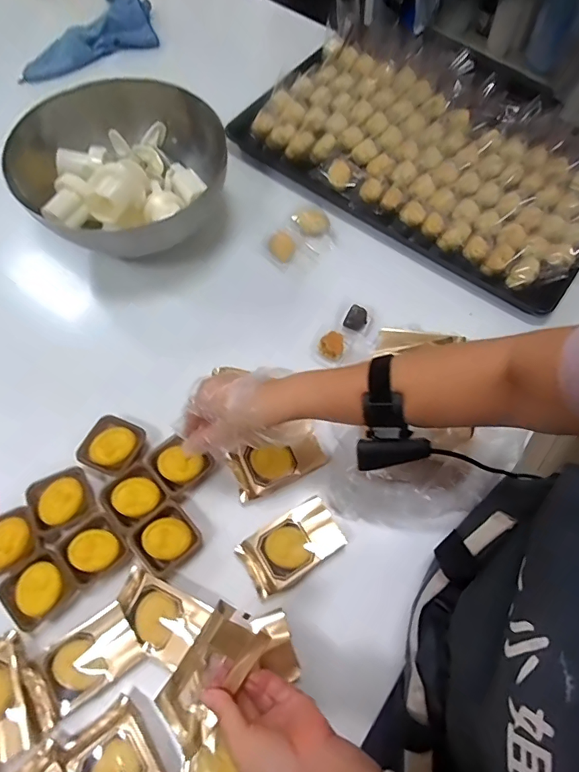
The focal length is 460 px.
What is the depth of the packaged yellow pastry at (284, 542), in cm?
52.0
